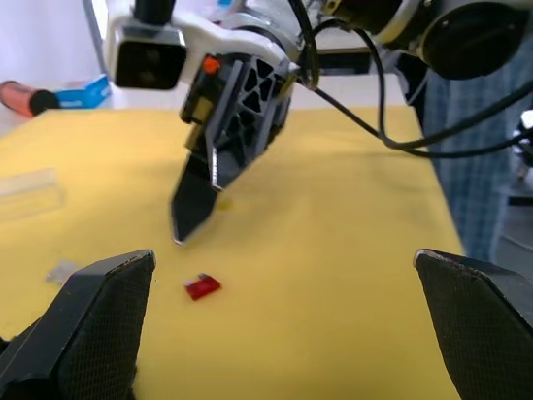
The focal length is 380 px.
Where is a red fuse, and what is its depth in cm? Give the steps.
Position in the image: (206, 285)
Endpoints: (187, 292), (214, 279)
Span in pixels = sqrt((214 - 187)^2 + (292 - 279)^2) = 30 px
Actual span: about 1.8 cm
Depth = focal length * actual span / span in pixels = 380 * 1.8 / 30 = 22.8 cm
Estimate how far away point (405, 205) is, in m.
0.286
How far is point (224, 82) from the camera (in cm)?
22.0
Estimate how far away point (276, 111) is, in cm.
23.6
